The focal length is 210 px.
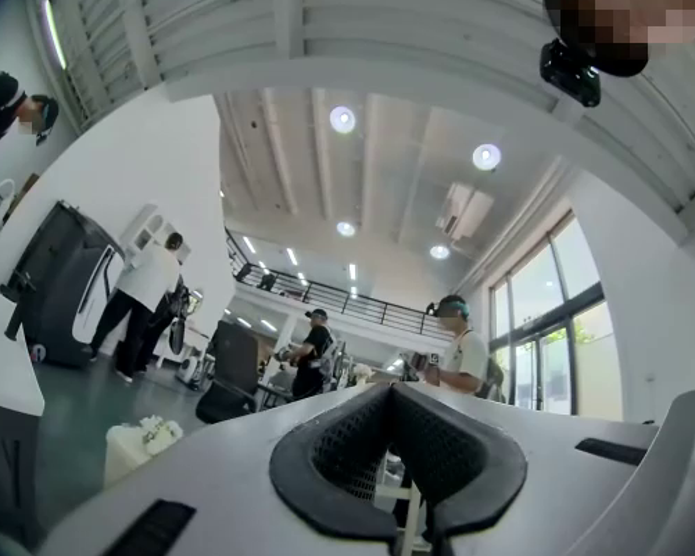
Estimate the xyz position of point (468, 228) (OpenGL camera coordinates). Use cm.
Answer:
(293.0, 125.5, -452.3)

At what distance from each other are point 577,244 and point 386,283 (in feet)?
15.755

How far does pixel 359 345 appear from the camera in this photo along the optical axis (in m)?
6.158

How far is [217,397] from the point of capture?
103.7 cm

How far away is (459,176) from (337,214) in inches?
154.09

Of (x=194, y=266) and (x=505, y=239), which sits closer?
(x=194, y=266)

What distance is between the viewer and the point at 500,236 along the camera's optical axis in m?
3.892

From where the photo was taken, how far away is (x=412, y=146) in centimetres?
413.2

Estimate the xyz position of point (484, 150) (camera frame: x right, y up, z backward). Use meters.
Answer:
(2.290, 2.256, -2.798)

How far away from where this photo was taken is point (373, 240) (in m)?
6.715

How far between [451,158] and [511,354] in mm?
4478

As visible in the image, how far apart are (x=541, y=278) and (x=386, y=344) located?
4164mm

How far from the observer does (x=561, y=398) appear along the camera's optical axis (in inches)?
73.02

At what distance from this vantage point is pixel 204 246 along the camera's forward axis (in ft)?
11.314

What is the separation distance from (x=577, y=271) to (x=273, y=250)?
778.6cm

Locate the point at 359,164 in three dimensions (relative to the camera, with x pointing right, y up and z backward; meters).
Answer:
(0.253, 2.945, -5.041)

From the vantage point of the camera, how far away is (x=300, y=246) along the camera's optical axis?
21.762ft

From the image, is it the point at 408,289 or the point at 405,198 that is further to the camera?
the point at 408,289

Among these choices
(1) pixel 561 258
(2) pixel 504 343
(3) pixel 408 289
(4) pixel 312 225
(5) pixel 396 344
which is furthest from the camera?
(4) pixel 312 225

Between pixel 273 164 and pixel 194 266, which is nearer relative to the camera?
pixel 194 266

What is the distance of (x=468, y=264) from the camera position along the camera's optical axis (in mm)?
6220

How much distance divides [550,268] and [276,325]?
7.111m

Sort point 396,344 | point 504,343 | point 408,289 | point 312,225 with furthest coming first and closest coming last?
point 312,225 → point 408,289 → point 396,344 → point 504,343
